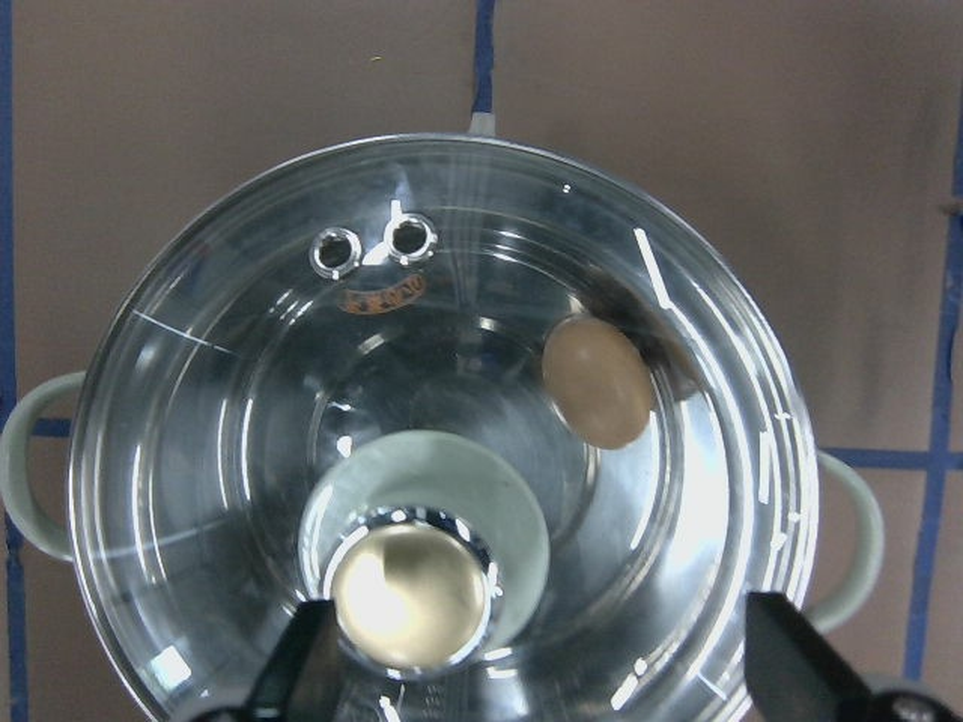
Ignoring sideways offset, the knob located at x=405, y=596 is ahead of the fingertips along the tool axis by 0.5 inches.
The horizontal offset in the image from the tool tip to the knob located at x=405, y=596 is 1.2 inches left.
